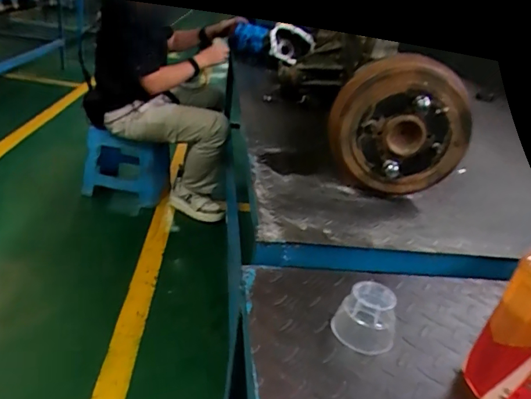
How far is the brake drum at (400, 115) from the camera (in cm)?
76.2
